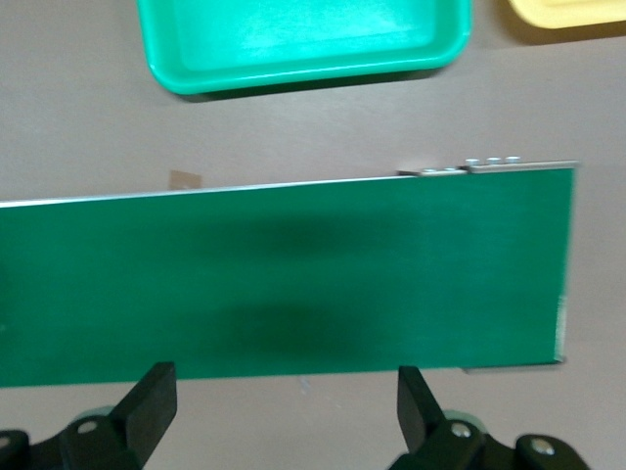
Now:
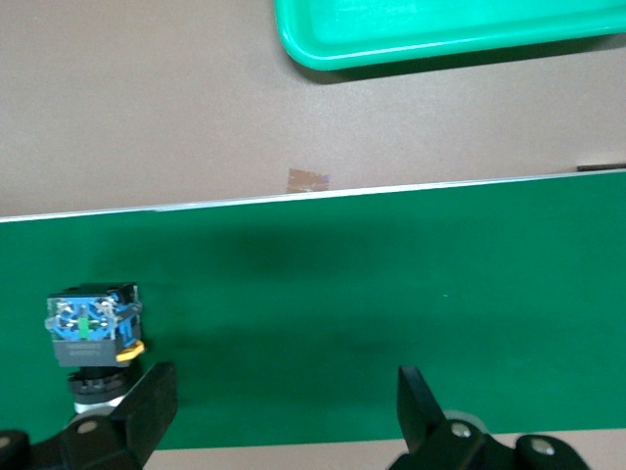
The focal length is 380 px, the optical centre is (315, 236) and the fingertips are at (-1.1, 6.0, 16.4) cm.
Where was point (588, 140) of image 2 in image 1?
[404, 150]
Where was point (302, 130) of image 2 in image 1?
[178, 139]
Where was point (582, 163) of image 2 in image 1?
[399, 168]
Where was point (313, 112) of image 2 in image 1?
[185, 124]
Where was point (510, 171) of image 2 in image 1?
[343, 174]
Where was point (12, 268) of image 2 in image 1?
out of view
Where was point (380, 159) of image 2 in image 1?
[242, 163]
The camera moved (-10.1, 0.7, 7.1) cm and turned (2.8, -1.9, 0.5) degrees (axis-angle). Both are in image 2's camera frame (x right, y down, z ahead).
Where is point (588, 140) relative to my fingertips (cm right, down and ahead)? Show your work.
Same point in image 1: (404, 150)
Lens distortion: small
Corrected for the turn = (404, 150) rotated by (-2.8, 1.9, -0.5) degrees = (416, 168)
Disparity in x = 416 − 588 = -172 px
Pixels from centre = 416 − 315 = 101 px
Depth = (focal length × move right − pixels from centre × move ahead) ÷ disparity = (380 × (-10.1) − 101 × 7.1) ÷ (-172) = (-3838 − 717.1) ÷ (-172) = -4555.1 ÷ (-172) = 26.5 cm
Right of the camera ≈ 19.3 cm
Down from the camera ≈ -6.8 cm
Offset = (right, down, depth) − fingertips = (19.3, -6.8, 26.5) − (-1.1, 6.0, 16.4) = (20.4, -12.8, 10.1) cm
Between the fingers? no
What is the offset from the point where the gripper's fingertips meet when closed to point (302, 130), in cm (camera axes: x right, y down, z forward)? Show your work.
Same point in image 1: (178, 139)
Lens distortion: small
Corrected for the turn = (178, 139) rotated by (-2.8, 1.9, -0.5) degrees = (193, 161)
Disparity in x = 193 − 302 = -109 px
Pixels from centre = 193 − 315 = -122 px
Depth = (focal length × move right − pixels from centre × move ahead) ÷ disparity = (380 × (-10.1) − (-122) × 7.1) ÷ (-109) = (-3838 − (-866.2)) ÷ (-109) = -2971.8 ÷ (-109) = 27.3 cm
Right of the camera = (x − centre x) × depth ÷ focal length = (302 − 315) × 27.3 ÷ 380 = -0.9 cm
Down from the camera = (y − centre y) × depth ÷ focal length = (130 − 236) × 27.3 ÷ 380 = -7.6 cm
Offset = (right, down, depth) − fingertips = (-0.9, -7.6, 27.3) − (-1.1, 6.0, 16.4) = (0.2, -13.6, 10.9) cm
Between the fingers? no
